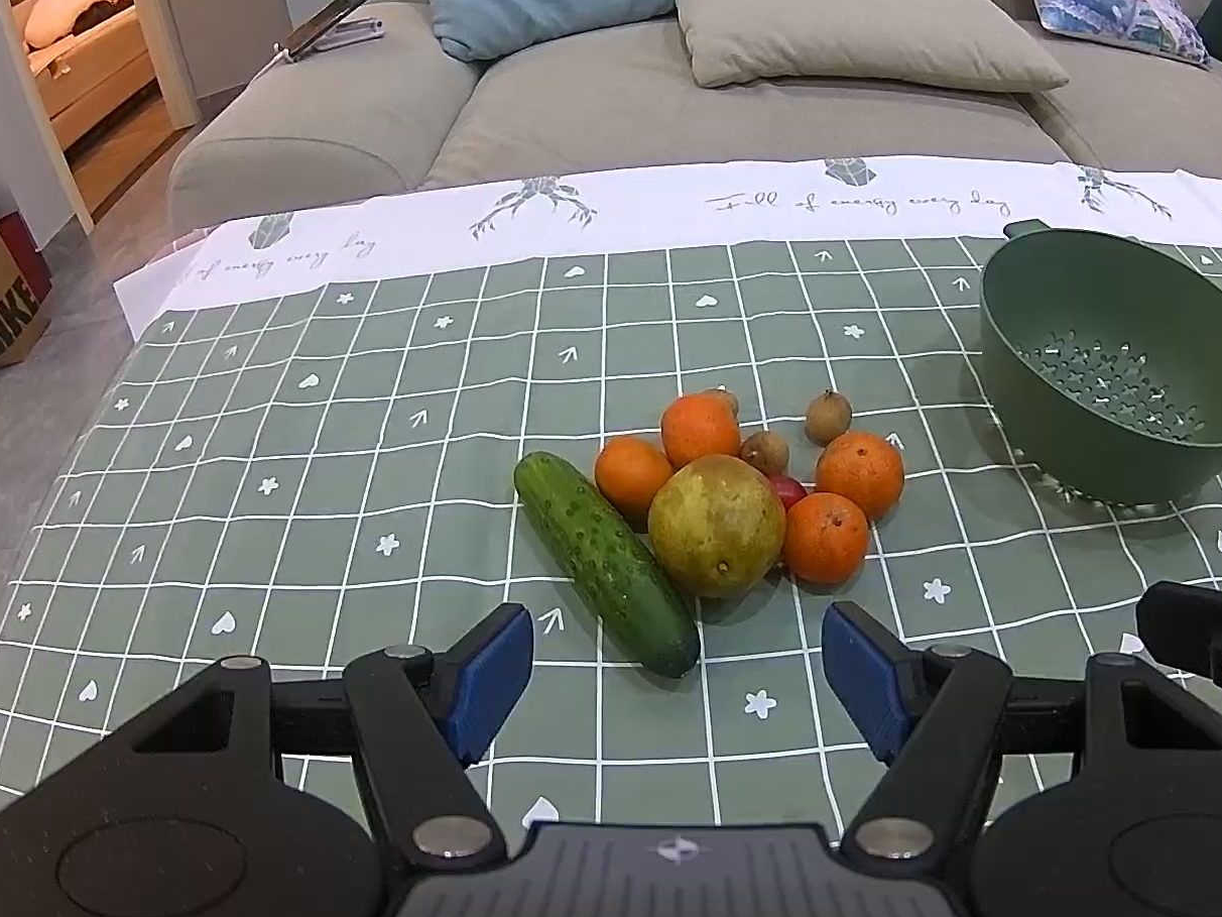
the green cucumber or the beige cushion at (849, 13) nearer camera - the green cucumber
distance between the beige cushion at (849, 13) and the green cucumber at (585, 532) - 73 cm
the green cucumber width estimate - 4 cm
